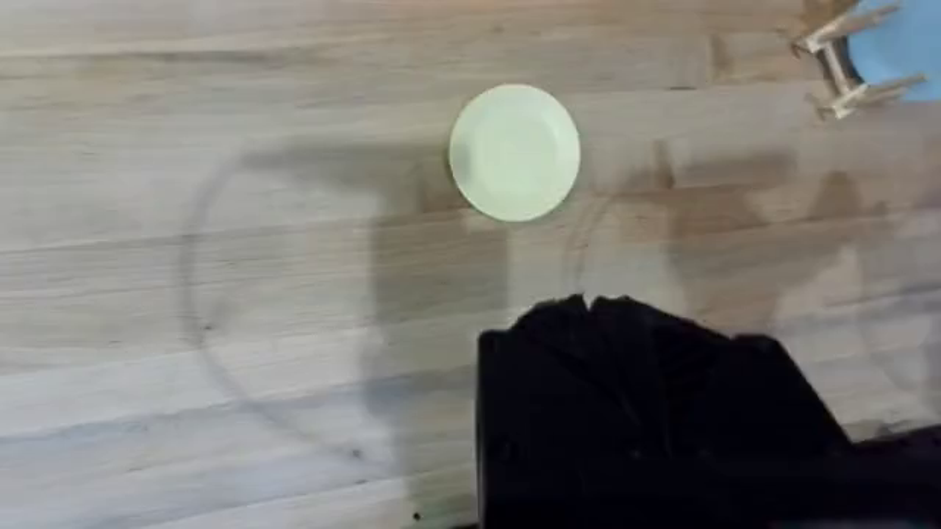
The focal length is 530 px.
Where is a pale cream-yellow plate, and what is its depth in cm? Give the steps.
Position in the image: (515, 155)
Edges: (514, 85), (514, 221)
Size in the image = 221 - 85 = 136 px
True size ~ 11.3 cm
Distance from the camera = focal length * true size / size in the image = 530 * 11.3 / 136 = 44.0 cm
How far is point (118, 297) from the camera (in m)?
0.411
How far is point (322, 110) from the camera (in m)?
0.428
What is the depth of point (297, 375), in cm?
44.6
